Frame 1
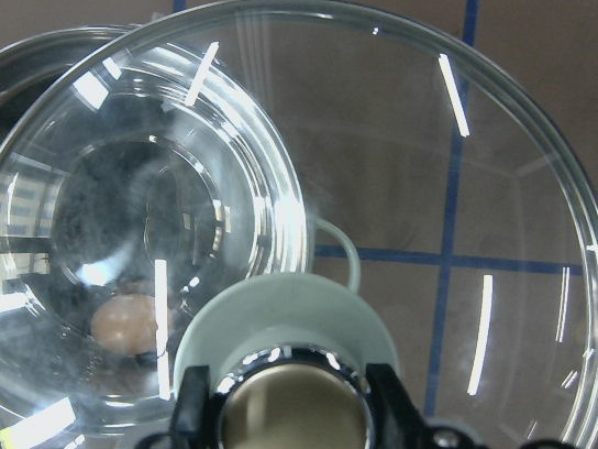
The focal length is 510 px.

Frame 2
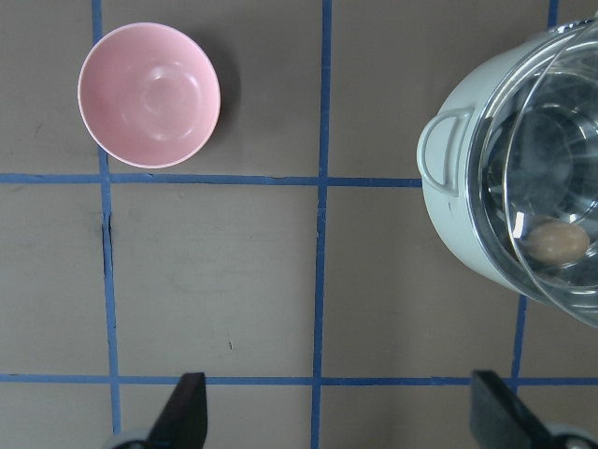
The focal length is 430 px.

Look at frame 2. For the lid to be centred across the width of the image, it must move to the left.
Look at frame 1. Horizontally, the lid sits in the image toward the left.
